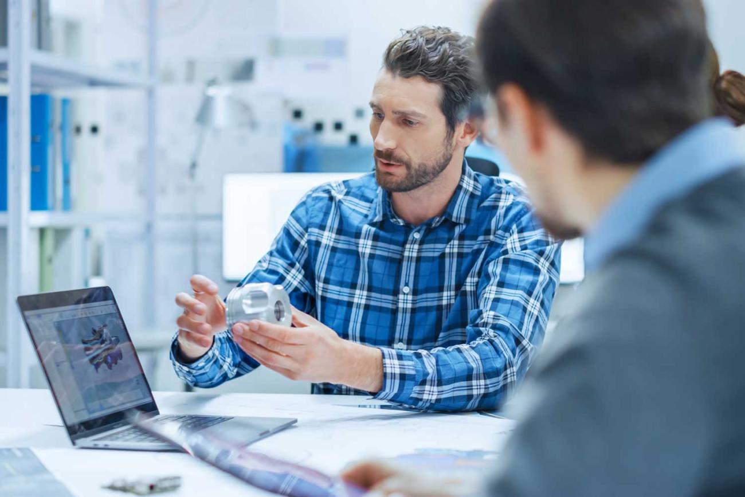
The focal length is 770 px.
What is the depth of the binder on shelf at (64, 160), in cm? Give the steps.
Opposite edges: (64, 97), (64, 210)
True size ≈ 33.9 cm
Size in pixels = 210 - 97 = 113 px
Depth = focal length · true size / size in pixels = 770 · 33.9 / 113 = 231.0 cm
